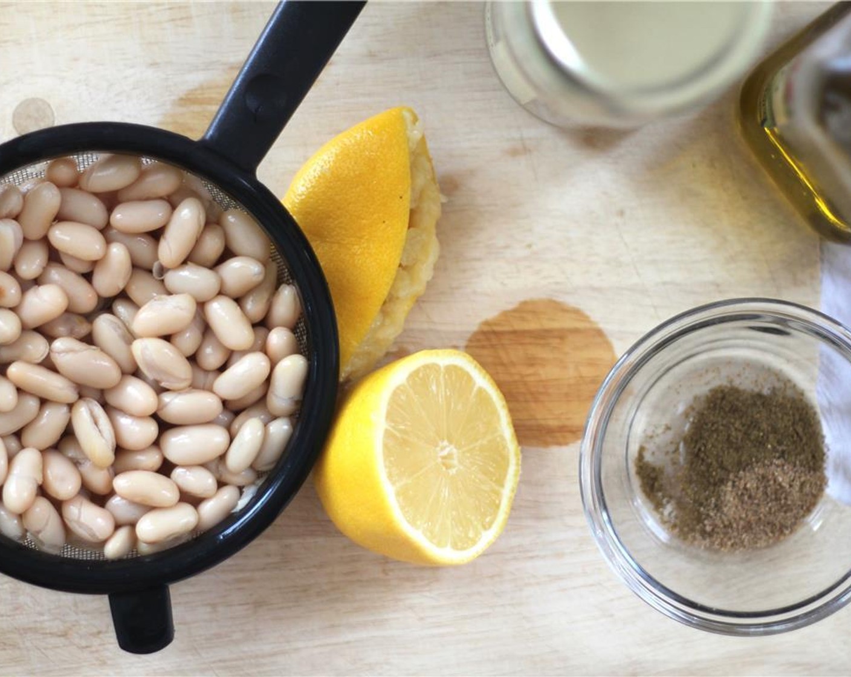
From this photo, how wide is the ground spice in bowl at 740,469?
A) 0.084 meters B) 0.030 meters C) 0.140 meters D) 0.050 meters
D) 0.050 meters
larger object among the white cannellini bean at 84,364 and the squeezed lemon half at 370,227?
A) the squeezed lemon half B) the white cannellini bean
A) the squeezed lemon half
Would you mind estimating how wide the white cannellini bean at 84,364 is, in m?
0.010 meters.
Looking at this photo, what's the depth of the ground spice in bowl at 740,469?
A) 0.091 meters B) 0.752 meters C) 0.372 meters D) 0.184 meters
C) 0.372 meters
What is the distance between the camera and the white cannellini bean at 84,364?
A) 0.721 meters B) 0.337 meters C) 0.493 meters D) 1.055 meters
B) 0.337 meters
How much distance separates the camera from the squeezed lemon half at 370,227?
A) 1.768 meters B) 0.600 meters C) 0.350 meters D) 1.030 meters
C) 0.350 meters
